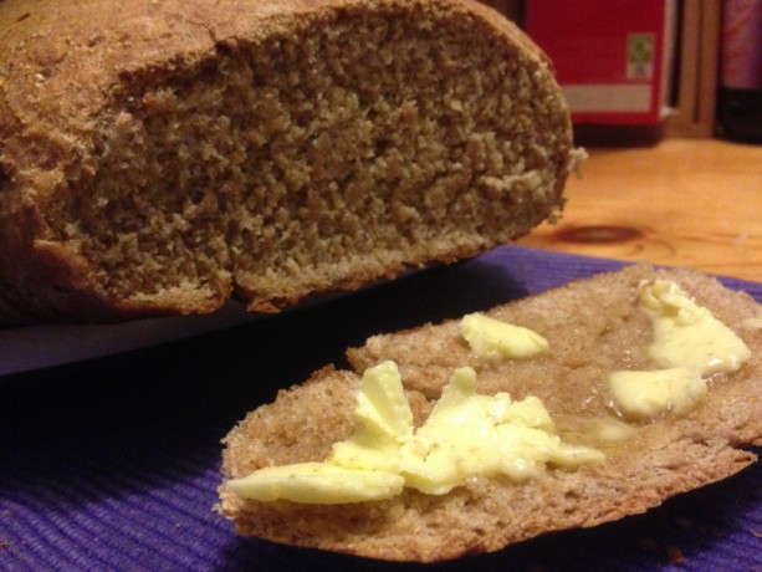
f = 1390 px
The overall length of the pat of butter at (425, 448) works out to 3 in.
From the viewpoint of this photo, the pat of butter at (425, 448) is 10 in away.
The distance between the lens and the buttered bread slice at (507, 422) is 10 in.
